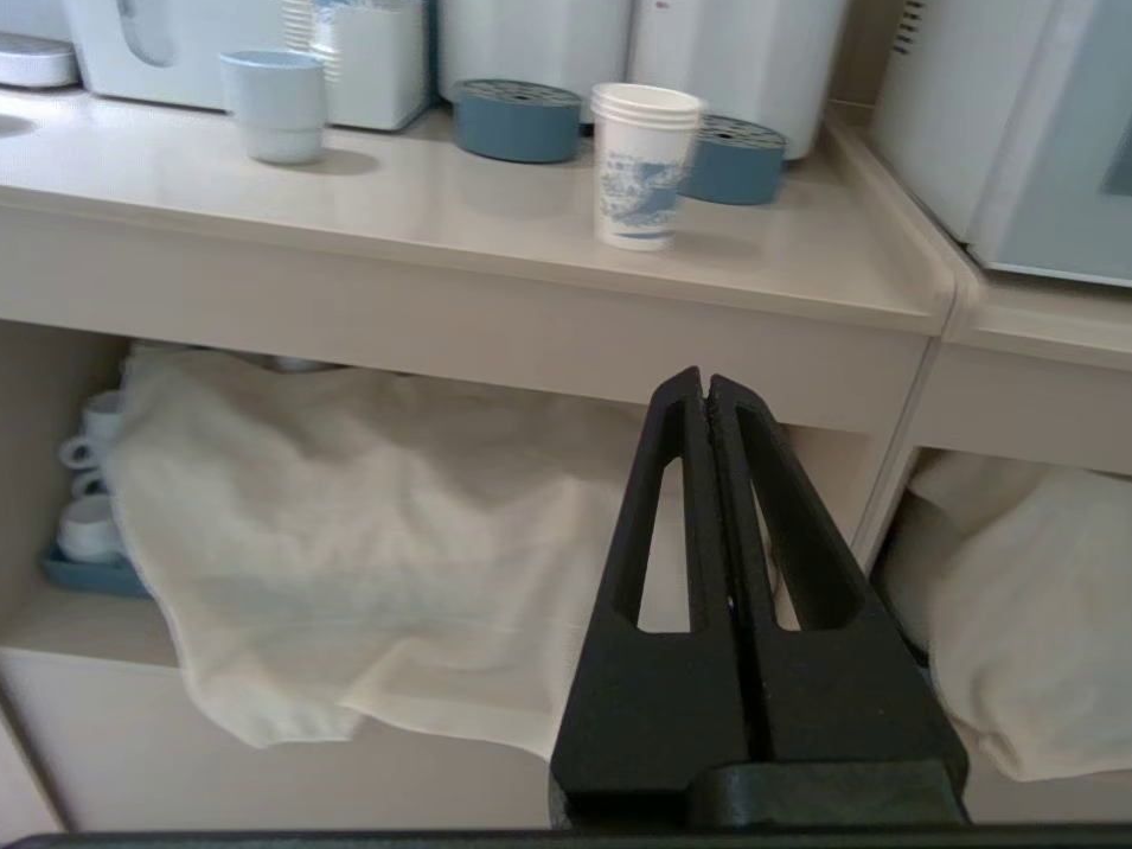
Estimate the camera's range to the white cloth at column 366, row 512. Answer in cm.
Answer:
78.5 cm
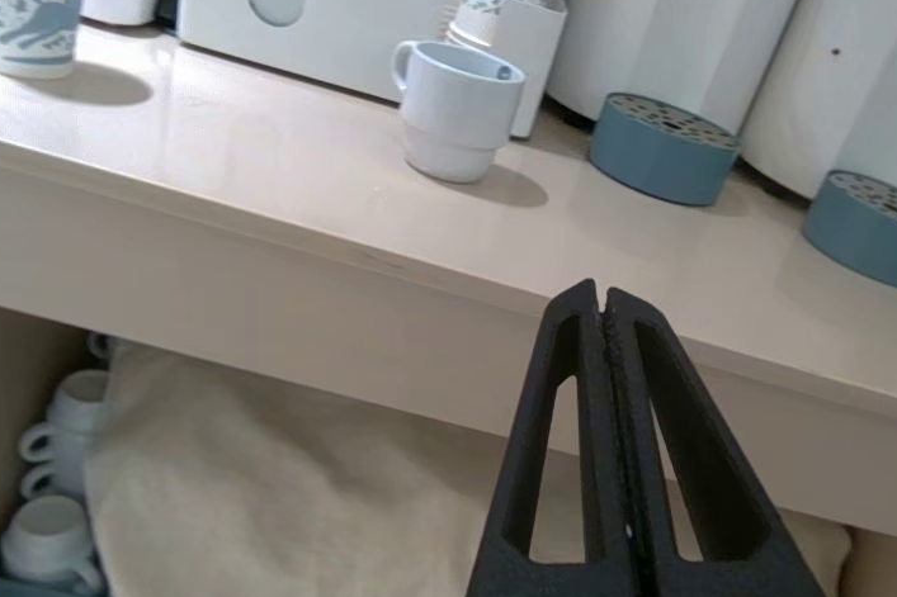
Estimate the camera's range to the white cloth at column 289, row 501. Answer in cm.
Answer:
71.5 cm
